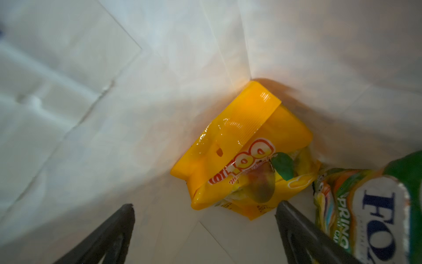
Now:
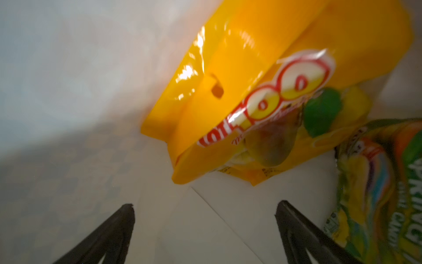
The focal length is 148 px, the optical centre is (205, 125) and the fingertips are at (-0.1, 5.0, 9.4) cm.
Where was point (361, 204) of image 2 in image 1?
[322, 227]
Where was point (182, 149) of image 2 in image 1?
[199, 185]
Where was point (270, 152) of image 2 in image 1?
[258, 190]
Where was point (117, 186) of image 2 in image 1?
[149, 218]
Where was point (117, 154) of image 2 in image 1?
[153, 189]
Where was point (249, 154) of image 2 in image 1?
[244, 192]
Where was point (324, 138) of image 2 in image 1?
[294, 181]
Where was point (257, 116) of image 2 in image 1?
[242, 166]
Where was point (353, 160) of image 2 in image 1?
[319, 196]
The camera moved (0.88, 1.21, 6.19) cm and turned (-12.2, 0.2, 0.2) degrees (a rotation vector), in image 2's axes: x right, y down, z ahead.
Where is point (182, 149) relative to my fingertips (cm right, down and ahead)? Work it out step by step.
Same point in image 1: (199, 185)
Lens distortion: small
Without the rotation = (199, 185) rotated by (12.2, -0.2, -0.2) degrees = (199, 151)
Shift in x = 199 - 182 = 17 px
Pixels from centre = 199 - 205 = -6 px
Depth = (focal length * move right - pixels from centre * move ahead) / shift = (148 * 0.88 - (-6) * 6.19) / 17 = (130.24 - (-37.14)) / 17 = 167.38 / 17 = 9.8 cm
Right of the camera = (x - centre x) * depth / focal length = (182 - 205) * 9.8 / 148 = -1.5 cm
Down from the camera = (y - centre y) * depth / focal length = (149 - 125) * 9.8 / 148 = 1.6 cm
From the fingertips = (right, down, depth) - fingertips = (-1.5, 1.6, 9.8) - (-0.1, 5.0, 9.4) = (-1.4, -3.4, 0.4) cm
Is that point where the fingertips would close? no
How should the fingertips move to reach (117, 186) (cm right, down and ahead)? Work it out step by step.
Same point in image 1: (149, 218)
Lens distortion: small
Without the rotation = (149, 218) rotated by (12.2, -0.2, -0.2) degrees = (154, 179)
Shift in x = 154 - 117 = 37 px
Pixels from centre = 154 - 205 = -51 px
Depth = (focal length * move right - pixels from centre * move ahead) / shift = (148 * 0.88 - (-51) * 6.19) / 37 = (130.24 - (-315.69)) / 37 = 445.93 / 37 = 12.1 cm
Right of the camera ≈ -7.1 cm
Down from the camera ≈ 4.7 cm
From the fingertips = (right, down, depth) - fingertips = (-7.1, 4.7, 12.1) - (-0.1, 5.0, 9.4) = (-7.0, -0.3, 2.7) cm
Is that point where the fingertips would close? no
